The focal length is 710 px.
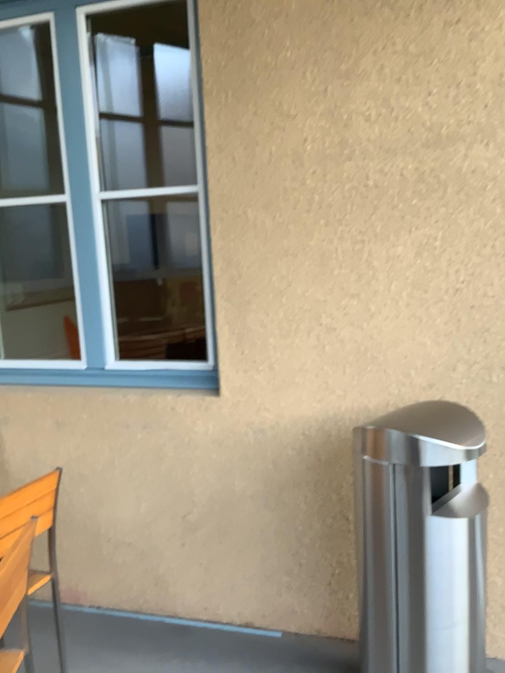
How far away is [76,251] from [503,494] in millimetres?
1993

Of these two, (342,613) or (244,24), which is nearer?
(244,24)

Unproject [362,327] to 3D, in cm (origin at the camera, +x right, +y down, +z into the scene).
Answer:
(40, -3, 261)

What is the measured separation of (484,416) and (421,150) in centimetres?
95

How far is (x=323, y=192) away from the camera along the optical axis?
2.58 meters

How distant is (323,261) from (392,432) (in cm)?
80

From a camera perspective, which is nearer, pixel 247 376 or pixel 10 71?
pixel 247 376

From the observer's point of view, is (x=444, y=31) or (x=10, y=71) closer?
(x=444, y=31)

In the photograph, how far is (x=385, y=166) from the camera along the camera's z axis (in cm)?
250

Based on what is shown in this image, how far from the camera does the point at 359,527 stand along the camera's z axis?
230 centimetres

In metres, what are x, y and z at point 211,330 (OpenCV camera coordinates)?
(-0.16, -0.02, 2.82)

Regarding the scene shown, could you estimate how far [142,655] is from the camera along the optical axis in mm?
2747

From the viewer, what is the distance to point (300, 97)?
100 inches

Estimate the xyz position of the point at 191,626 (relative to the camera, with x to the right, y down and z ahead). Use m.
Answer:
(-0.26, 1.23, 2.94)

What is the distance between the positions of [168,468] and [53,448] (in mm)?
554

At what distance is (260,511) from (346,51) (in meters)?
1.76

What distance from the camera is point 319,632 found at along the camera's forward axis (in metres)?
2.83

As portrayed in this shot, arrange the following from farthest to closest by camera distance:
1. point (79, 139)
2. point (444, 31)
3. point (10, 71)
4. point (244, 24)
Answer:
point (10, 71) → point (79, 139) → point (244, 24) → point (444, 31)

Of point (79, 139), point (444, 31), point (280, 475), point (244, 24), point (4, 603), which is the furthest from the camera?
point (79, 139)

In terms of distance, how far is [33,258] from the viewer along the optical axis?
15.5 ft

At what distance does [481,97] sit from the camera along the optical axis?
7.77ft

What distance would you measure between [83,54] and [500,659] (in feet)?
9.57

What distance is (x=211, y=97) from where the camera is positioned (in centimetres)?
268
